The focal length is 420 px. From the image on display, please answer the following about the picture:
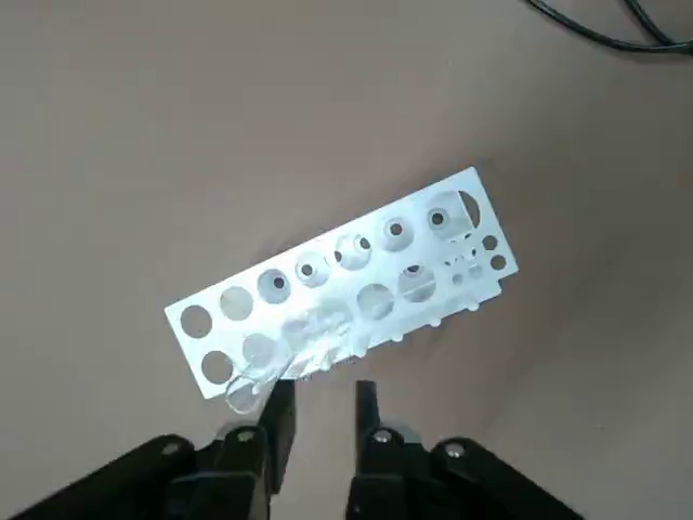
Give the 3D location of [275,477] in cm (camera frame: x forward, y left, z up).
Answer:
(12.2, 2.1, -6.2)

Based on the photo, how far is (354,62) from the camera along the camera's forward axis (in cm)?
34.2

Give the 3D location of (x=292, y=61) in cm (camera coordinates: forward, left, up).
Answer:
(34.8, 4.6, 17.0)

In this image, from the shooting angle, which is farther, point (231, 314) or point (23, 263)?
point (23, 263)

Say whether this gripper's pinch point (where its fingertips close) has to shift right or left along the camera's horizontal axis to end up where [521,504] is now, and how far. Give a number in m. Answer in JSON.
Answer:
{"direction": "right", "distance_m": 0.043}

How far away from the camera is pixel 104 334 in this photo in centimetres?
39.4

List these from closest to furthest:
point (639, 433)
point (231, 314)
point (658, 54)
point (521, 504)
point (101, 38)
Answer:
point (521, 504) < point (231, 314) < point (658, 54) < point (639, 433) < point (101, 38)

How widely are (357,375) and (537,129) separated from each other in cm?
25.0

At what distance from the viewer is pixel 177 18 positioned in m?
0.356

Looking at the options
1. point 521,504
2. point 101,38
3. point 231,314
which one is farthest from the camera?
point 101,38

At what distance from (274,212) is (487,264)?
18.9cm

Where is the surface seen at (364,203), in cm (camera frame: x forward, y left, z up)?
(35.1, -1.3, 5.2)

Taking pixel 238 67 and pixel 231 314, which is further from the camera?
pixel 238 67

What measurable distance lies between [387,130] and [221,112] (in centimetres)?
14.3

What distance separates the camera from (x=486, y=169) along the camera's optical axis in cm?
33.7

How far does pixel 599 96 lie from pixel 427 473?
334 millimetres

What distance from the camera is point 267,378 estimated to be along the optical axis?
27.6 centimetres

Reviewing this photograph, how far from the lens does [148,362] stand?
392 mm

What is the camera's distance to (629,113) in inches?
12.60

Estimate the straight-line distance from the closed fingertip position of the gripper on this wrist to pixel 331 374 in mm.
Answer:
219

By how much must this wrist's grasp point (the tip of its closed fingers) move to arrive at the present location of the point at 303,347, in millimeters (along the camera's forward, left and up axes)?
(116, 21, -2)

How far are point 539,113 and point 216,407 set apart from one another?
376 millimetres

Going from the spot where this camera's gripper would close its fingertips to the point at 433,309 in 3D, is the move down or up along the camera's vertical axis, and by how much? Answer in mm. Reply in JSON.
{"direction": "up", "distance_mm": 24}

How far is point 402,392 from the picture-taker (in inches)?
14.33

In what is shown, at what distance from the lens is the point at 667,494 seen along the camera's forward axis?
344 mm

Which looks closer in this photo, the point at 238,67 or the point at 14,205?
the point at 238,67

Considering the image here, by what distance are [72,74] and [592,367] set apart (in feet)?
1.694
